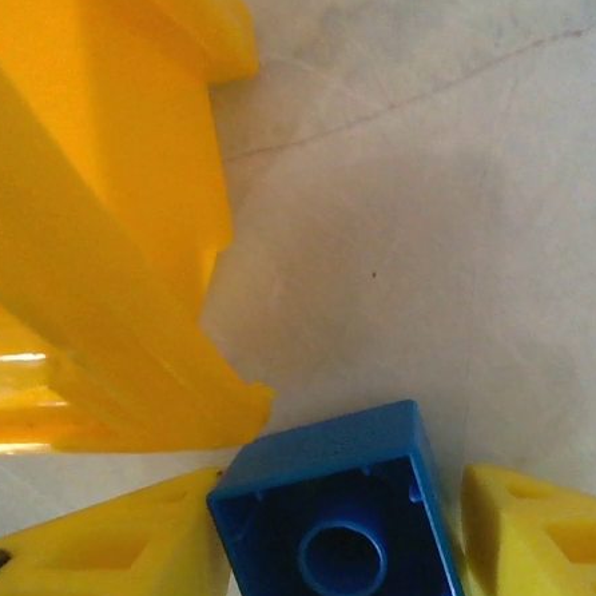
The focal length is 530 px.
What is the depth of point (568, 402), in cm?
9.0
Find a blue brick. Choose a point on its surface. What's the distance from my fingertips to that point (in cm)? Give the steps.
Where the fingertips would meet: pixel (346, 493), depth ~ 9.3 cm
Blue brick: pixel (325, 508), depth ~ 8.1 cm
Ahead = object depth - fingertip depth = 8.1 - 9.3 = -1.2 cm
Right of the fingertips ~ -0.4 cm
Down from the fingertips ~ -0.2 cm
Distance = sqrt(ahead**2 + right**2 + down**2) = sqrt((-1.2)**2 + (-0.4)**2 + (-0.2)**2) = 1.3 cm
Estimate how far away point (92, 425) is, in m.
0.063
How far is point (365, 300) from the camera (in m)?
0.092
